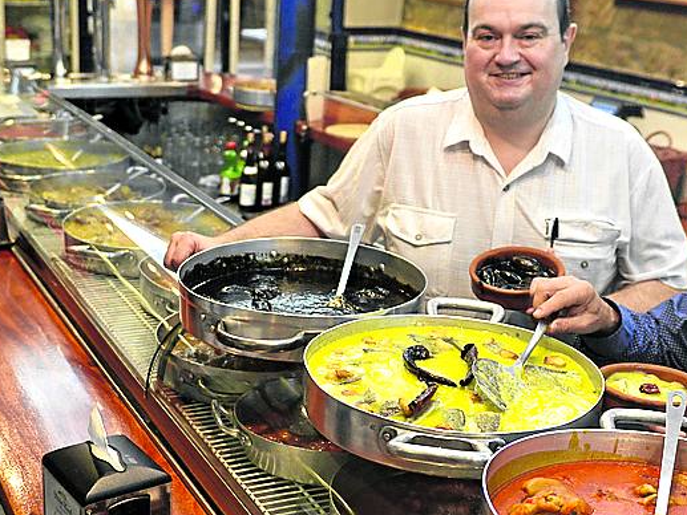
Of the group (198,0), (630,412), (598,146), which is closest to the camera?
(630,412)

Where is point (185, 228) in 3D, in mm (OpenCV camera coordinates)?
(-495, -89, 3439)

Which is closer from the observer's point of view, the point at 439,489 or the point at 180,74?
the point at 439,489

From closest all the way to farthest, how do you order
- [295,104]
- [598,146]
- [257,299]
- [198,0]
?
[257,299]
[598,146]
[295,104]
[198,0]

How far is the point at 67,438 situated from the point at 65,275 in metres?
0.95

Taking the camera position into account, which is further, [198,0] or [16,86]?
[198,0]

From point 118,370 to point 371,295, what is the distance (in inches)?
33.1

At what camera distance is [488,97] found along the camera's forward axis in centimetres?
267

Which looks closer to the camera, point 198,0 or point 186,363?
point 186,363

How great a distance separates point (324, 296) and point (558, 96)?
0.95 m

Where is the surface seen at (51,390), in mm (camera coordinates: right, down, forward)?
(-744, 340, 2773)

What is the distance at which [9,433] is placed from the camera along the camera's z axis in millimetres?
2528

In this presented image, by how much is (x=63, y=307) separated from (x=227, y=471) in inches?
58.4

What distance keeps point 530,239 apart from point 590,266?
16cm

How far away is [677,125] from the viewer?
7.53 m

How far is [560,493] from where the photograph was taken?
1.45 m

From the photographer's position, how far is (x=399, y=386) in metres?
1.78

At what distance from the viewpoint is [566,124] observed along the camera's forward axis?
279cm

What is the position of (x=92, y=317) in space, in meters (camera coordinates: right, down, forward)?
(-0.69, 0.17, 3.01)

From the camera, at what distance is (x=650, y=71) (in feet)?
25.3

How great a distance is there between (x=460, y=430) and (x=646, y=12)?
6.70 m

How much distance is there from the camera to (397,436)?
1.51 metres

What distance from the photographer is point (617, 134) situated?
2.81 metres
